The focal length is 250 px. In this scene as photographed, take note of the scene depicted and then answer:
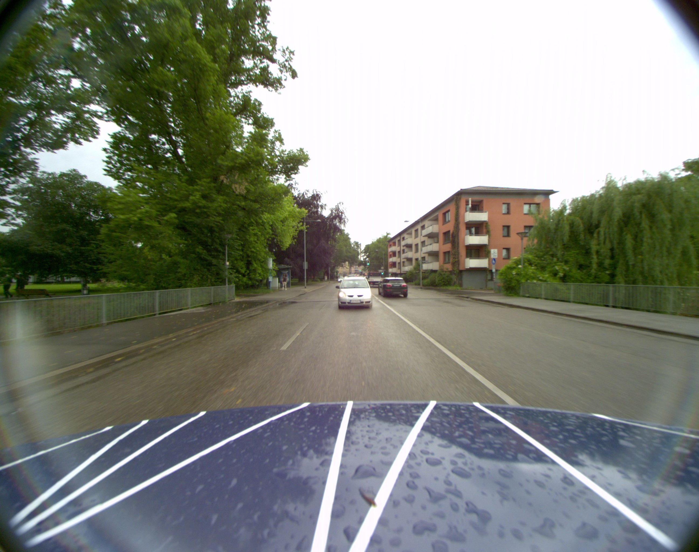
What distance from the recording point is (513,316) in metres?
10.3

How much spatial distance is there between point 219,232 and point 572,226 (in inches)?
916

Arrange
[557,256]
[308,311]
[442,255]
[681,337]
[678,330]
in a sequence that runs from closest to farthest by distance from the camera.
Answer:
1. [681,337]
2. [678,330]
3. [308,311]
4. [557,256]
5. [442,255]

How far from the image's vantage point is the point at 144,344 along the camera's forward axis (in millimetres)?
6147

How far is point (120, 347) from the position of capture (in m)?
6.01

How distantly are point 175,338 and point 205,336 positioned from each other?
76 centimetres

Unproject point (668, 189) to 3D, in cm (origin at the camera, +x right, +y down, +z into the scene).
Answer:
(1713, -479, 1321)

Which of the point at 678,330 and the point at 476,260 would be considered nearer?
the point at 678,330

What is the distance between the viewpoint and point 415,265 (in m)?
47.9

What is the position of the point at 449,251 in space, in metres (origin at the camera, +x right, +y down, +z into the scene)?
(13.33, -3.70, 33.04)

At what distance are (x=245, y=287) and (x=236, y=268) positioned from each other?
8.05 feet

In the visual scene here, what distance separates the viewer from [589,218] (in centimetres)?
1588

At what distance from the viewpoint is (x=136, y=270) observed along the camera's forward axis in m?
15.1

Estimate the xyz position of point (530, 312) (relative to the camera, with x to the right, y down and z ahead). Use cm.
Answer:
(822, 154, 1126)

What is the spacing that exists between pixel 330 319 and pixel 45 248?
27.9 m

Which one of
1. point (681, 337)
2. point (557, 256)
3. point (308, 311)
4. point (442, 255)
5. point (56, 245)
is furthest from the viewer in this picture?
point (442, 255)

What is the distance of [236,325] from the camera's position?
356 inches

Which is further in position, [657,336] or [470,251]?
[470,251]

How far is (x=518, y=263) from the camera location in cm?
1730

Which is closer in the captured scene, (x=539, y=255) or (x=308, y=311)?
(x=308, y=311)

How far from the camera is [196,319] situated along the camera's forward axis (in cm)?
968

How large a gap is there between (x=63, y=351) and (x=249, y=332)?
400 centimetres

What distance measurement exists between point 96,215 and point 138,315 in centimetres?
2528
